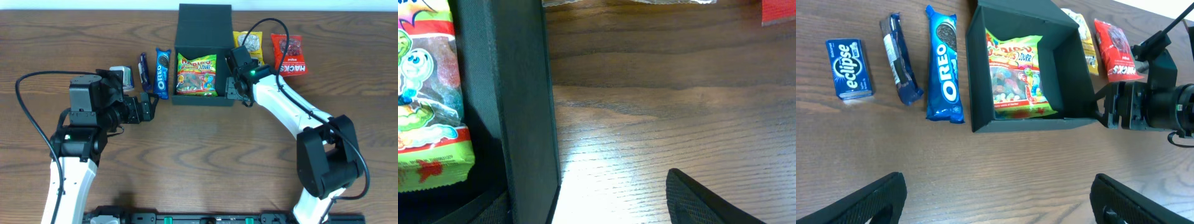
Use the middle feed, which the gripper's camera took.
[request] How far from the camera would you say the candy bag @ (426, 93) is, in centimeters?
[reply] About 12.2 cm.
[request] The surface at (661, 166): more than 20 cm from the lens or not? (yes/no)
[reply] no
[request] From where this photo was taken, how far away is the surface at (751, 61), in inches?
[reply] 5.8 in.
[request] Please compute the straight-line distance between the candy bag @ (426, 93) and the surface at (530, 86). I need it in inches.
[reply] About 2.9 in apart.
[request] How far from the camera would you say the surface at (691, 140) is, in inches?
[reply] 6.0 in from the camera.
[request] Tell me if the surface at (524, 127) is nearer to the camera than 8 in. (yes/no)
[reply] yes
